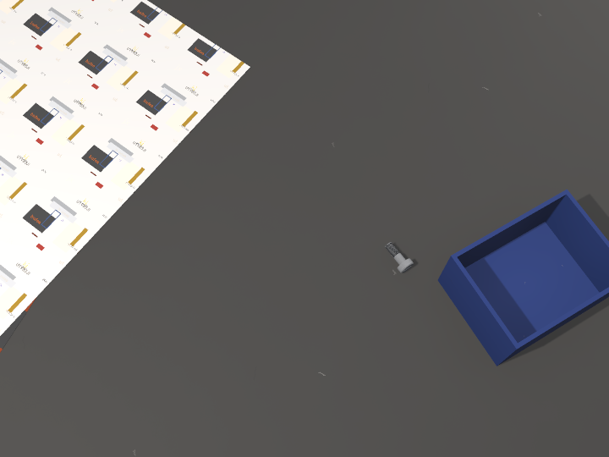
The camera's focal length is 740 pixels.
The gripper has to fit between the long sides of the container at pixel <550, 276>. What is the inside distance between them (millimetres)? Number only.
65
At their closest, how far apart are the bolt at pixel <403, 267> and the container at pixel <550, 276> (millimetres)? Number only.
20
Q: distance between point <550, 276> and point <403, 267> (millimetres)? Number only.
104
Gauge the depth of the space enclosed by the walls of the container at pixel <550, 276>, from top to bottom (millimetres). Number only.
47
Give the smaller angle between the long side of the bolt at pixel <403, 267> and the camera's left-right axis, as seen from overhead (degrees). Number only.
54
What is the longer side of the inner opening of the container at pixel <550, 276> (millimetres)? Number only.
89
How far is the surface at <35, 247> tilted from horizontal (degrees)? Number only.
0
